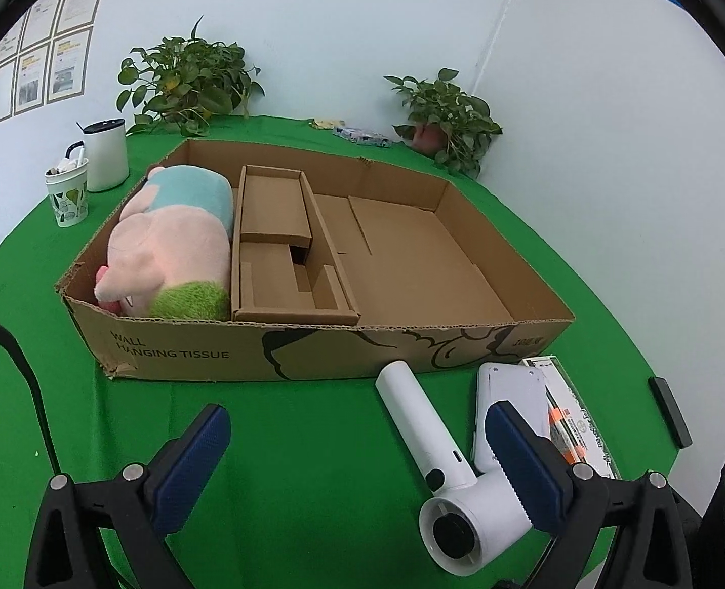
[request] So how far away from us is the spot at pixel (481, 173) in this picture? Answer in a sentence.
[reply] It's about 1242 millimetres away.
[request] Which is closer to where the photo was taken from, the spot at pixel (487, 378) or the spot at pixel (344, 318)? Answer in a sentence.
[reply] I'd say the spot at pixel (344, 318).
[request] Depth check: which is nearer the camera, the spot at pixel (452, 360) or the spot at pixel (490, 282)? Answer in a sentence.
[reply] That would be the spot at pixel (452, 360).
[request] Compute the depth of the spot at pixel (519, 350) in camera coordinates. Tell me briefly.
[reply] 338 millimetres from the camera.
